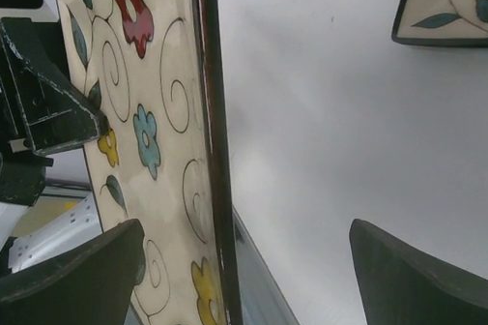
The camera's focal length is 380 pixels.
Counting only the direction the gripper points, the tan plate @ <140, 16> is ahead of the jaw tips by 7.0 cm.
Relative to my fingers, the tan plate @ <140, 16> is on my left.
